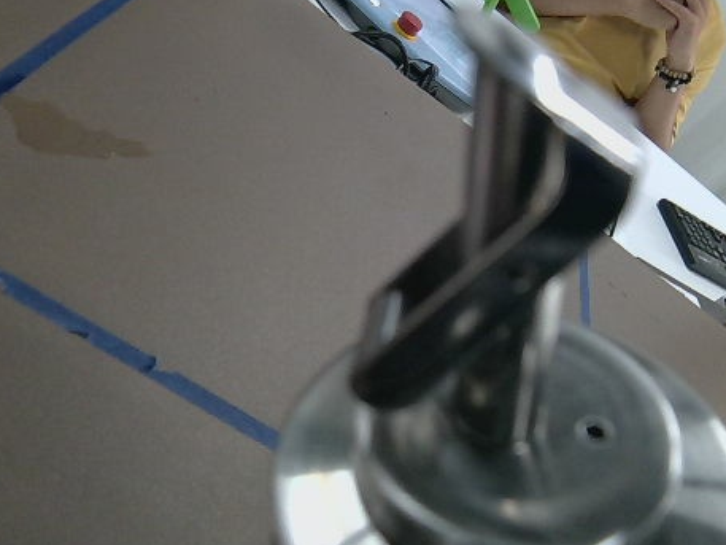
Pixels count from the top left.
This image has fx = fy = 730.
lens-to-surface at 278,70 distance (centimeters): 51.7
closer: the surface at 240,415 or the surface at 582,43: surface at 240,415
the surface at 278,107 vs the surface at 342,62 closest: surface at 278,107
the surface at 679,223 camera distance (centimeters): 110.0
